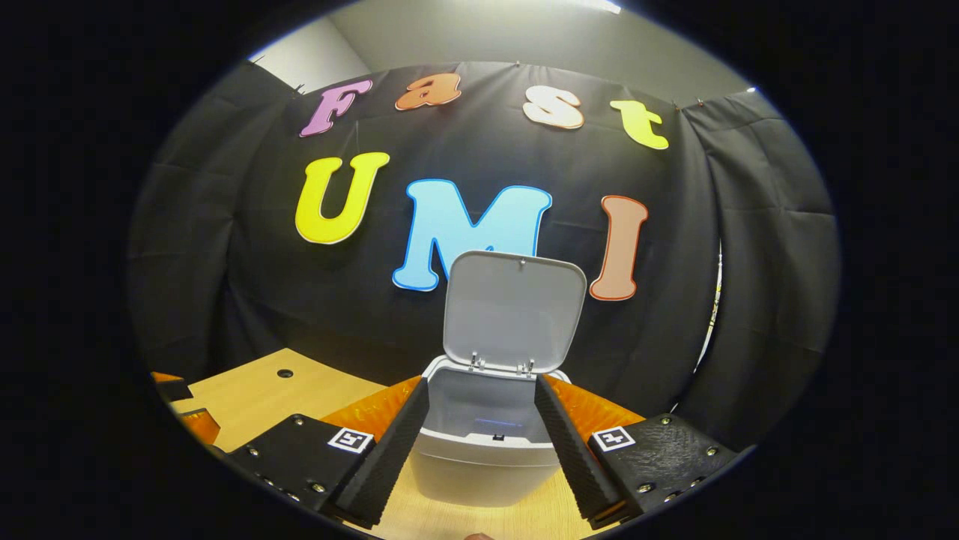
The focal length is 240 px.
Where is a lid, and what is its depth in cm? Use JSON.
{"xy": [514, 293], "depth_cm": 30.5}
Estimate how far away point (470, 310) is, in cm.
31.7
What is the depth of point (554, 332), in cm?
31.1
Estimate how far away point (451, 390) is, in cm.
33.3
